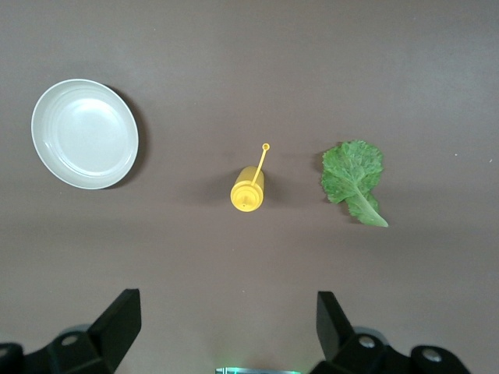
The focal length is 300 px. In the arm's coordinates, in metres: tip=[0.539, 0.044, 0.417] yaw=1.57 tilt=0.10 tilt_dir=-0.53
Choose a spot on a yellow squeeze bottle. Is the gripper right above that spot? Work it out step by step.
Yellow squeeze bottle: pixel (246, 194)
Where the gripper would land: (251, 192)
Error right in the picture ≈ -0.007 m
Error up in the picture ≈ -0.003 m
Picture right, in the arm's axes = (cos(yaw), sin(yaw)) = (cos(1.57), sin(1.57)) = (0.001, 1.000)
Picture up, in the arm's axes = (-sin(yaw), cos(yaw)) = (-1.000, 0.001)
Move = error right × picture right + error up × picture up = -0.007 × (0.001, 1.000) + (-0.003) × (-1.000, 0.001) = (0.003, -0.007) m
New position = tip + move = (0.539, 0.044) + (0.003, -0.007) = (0.542, 0.037) m
Distance to move = √(0.003² + (-0.007)²) = 0.008 m
Lined up (within 0.02 m)? 0.008 < 0.02, so yes
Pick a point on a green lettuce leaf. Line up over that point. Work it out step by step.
Green lettuce leaf: pixel (352, 165)
Where the gripper would land: (251, 192)
Error right in the picture ≈ 0.177 m
Error up in the picture ≈ 0.020 m
Picture right, in the arm's axes = (cos(yaw), sin(yaw)) = (cos(1.57), sin(1.57)) = (0.001, 1.000)
Picture up, in the arm's axes = (-sin(yaw), cos(yaw)) = (-1.000, 0.001)
Move = error right × picture right + error up × picture up = 0.177 × (0.001, 1.000) + 0.020 × (-1.000, 0.001) = (-0.020, 0.177) m
New position = tip + move = (0.539, 0.044) + (-0.020, 0.177) = (0.519, 0.221) m
Distance to move = √((-0.020)² + 0.177²) = 0.178 m
Lined up to begin with (within 0.02 m)? 0.178 ≥ 0.02, so no
